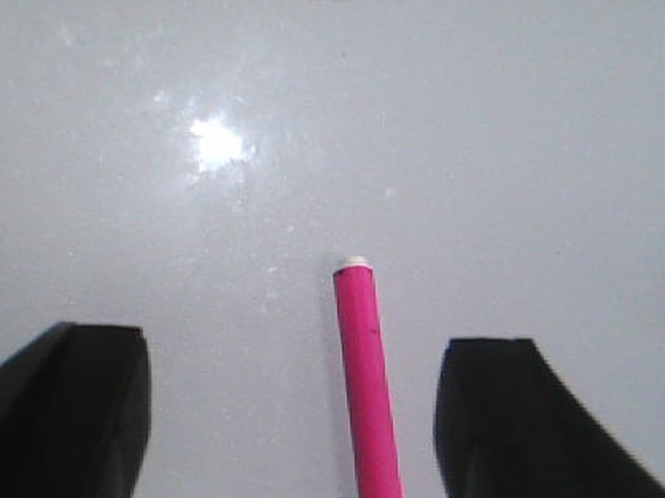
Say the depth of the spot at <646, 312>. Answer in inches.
About 12.5in
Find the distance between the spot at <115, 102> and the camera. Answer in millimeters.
About 341mm
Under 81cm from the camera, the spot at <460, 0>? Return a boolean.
True
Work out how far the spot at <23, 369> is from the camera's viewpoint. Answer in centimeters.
About 9.6cm
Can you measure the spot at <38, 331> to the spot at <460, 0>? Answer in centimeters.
About 23.7cm
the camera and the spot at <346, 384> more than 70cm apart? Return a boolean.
False
